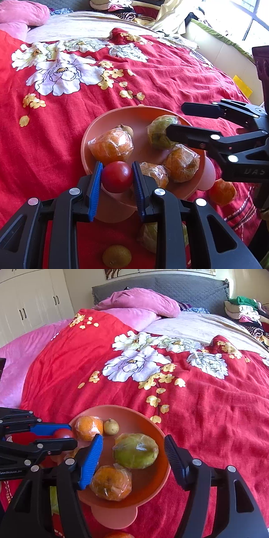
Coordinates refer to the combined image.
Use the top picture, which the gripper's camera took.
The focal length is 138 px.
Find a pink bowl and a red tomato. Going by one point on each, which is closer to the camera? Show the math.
Pink bowl: pixel (117, 115), depth: about 17.7 cm
Red tomato: pixel (117, 177), depth: about 10.3 cm
Depths: 10.3 < 17.7
Closer to the camera: red tomato
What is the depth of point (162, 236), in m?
0.046
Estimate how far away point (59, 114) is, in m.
0.170
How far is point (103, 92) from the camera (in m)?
0.208
